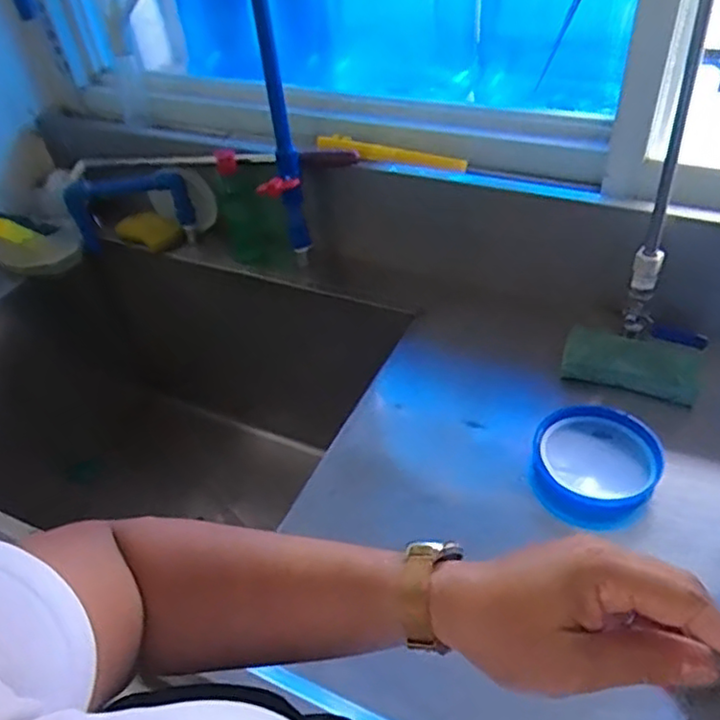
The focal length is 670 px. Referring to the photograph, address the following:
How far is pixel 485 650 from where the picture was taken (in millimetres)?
306

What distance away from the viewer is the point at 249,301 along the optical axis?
1.229m

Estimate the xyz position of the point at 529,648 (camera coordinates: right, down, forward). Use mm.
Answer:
(75, 128, 296)

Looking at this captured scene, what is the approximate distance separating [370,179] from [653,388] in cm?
43.4

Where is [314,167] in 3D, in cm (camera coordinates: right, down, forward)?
(-5.8, -24.9, 86.9)

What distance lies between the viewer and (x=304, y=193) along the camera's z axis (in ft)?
2.949

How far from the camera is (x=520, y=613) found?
301 millimetres

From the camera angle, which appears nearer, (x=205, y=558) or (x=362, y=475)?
(x=205, y=558)

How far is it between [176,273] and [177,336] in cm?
20.7

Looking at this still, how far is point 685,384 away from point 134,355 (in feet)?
3.165

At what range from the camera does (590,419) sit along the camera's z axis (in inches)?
27.89

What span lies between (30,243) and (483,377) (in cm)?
69.0

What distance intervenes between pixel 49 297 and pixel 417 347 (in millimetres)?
613

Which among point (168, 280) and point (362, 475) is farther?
point (168, 280)

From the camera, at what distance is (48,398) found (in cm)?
130.3

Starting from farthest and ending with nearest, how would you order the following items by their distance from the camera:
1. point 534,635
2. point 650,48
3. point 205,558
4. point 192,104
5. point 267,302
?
point 267,302, point 192,104, point 650,48, point 205,558, point 534,635

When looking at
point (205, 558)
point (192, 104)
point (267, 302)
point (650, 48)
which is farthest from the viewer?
point (267, 302)

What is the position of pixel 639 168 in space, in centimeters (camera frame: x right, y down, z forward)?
(32.5, -22.2, 78.6)

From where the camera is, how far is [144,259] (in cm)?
104.9

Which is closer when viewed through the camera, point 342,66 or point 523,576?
point 523,576

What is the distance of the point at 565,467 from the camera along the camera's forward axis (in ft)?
2.283

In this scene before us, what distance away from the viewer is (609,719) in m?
0.513

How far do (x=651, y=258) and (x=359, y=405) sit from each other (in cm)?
35.6
